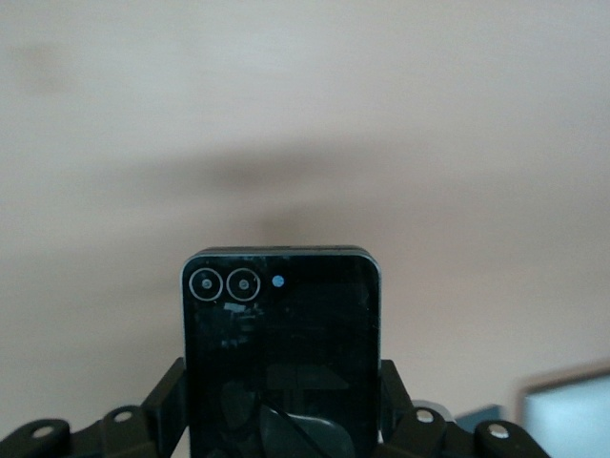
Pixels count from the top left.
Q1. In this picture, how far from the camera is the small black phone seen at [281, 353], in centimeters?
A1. 13.3cm

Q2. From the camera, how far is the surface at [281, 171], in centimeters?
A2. 28.5cm

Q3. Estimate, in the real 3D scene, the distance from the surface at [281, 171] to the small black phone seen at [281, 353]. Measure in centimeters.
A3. 17.7cm

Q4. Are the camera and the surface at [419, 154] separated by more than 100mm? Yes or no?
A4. yes

